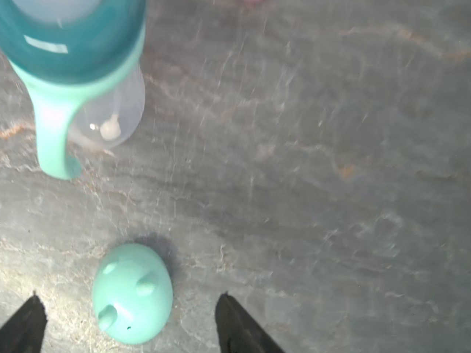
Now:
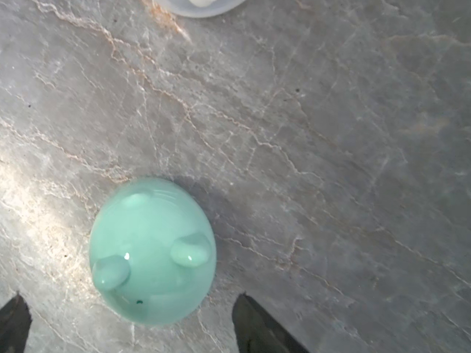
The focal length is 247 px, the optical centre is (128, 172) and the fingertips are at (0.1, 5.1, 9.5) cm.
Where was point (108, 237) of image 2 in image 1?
[101, 296]
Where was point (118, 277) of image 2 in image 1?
[111, 318]
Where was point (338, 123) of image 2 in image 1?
[216, 169]
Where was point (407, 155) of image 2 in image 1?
[262, 171]
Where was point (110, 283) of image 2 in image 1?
[108, 324]
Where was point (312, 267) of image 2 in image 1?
[238, 261]
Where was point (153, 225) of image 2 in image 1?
[122, 279]
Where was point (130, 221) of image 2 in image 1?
[109, 282]
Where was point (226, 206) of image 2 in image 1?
[172, 244]
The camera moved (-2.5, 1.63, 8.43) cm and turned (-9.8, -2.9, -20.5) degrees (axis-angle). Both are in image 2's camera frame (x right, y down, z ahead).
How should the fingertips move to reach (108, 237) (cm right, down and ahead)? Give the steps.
Match in image 1: (101, 296)
Lens distortion: small, but non-square pixels can throw off triangulation
Estimated depth ~ 10.8 cm
Right of the camera = (x - centre x) * depth / focal length = (108 - 128) * 10.8 / 247 = -0.9 cm
Down from the camera = (y - centre y) * depth / focal length = (237 - 172) * 10.8 / 247 = 2.8 cm
Offset = (right, down, depth) - fingertips = (-0.9, 2.8, 10.8) - (0.1, 5.1, 9.5) = (-1.0, -2.3, 1.3) cm
Between the fingers? no
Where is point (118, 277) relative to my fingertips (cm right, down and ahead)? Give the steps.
Match in image 1: (111, 318)
Lens distortion: small, but non-square pixels can throw off triangulation
Estimated depth ~ 9.8 cm
Right of the camera ~ -0.4 cm
Down from the camera ~ 3.9 cm
Offset = (right, down, depth) - fingertips = (-0.4, 3.9, 9.8) - (0.1, 5.1, 9.5) = (-0.5, -1.2, 0.3) cm
Between the fingers? maybe
